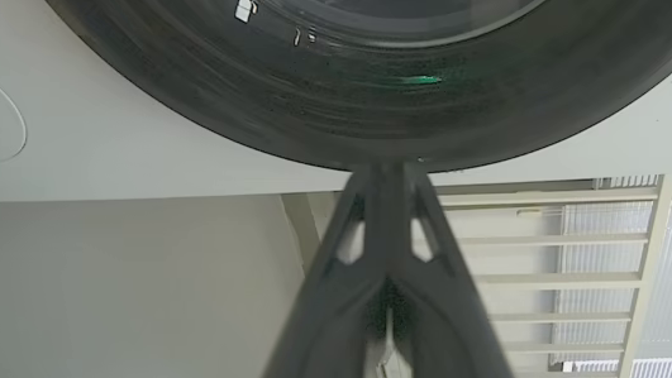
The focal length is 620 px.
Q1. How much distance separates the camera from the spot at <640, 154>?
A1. About 19.0 in.

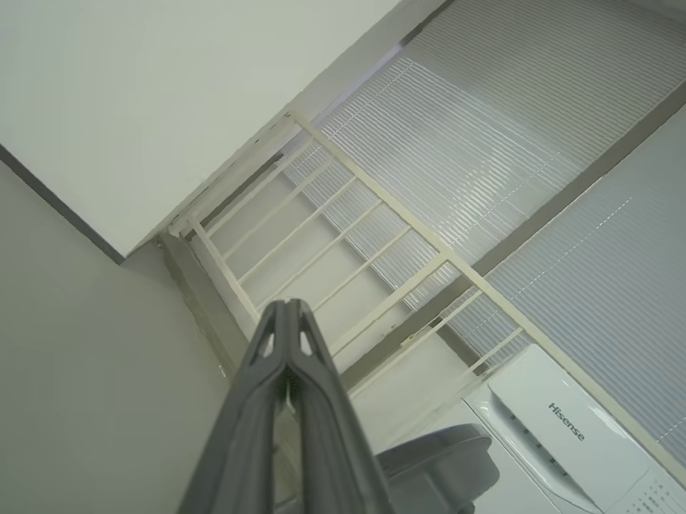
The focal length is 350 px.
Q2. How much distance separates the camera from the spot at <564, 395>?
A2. About 20.0 in.

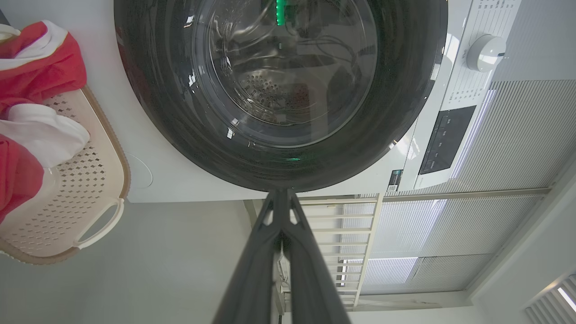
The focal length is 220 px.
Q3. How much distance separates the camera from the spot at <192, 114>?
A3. About 15.2 in.

